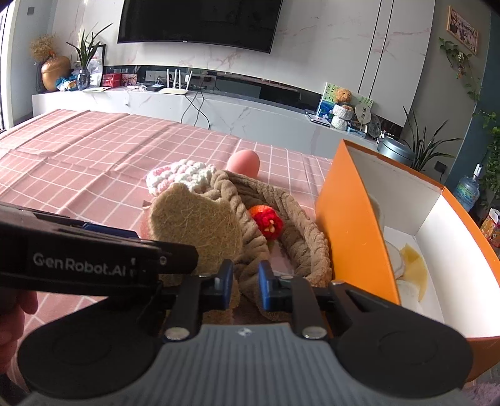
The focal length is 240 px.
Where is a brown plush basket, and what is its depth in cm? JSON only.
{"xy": [299, 231], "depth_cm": 25.5}
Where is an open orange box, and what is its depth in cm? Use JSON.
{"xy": [352, 219], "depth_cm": 18.1}
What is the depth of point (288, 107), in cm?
160.1
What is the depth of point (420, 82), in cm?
126.5
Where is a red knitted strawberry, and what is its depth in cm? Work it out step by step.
Position in the image: (268, 222)
Edge pixels: (258, 205), (278, 237)
Size in pixels = √((278 − 258)² + (237 − 205)²) = 38 px
Physical size ≈ 4.1 cm
Distance = focal length × physical size ÷ size in pixels = 240 × 4.1 ÷ 38 = 25.9 cm
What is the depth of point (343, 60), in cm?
132.3
